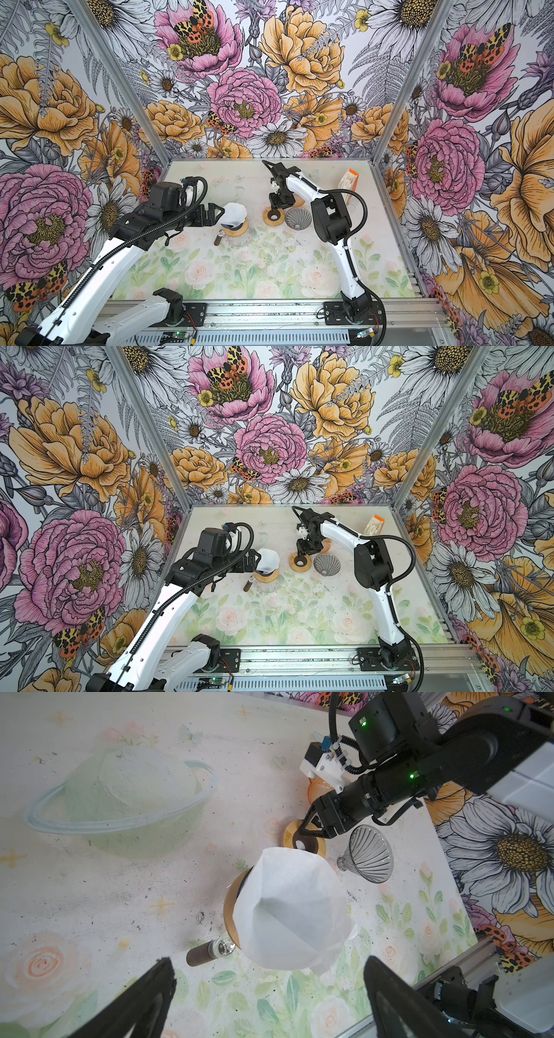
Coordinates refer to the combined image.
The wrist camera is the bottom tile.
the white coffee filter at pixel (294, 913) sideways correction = right: 2.8 centimetres
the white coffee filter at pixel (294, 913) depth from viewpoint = 21.9 centimetres
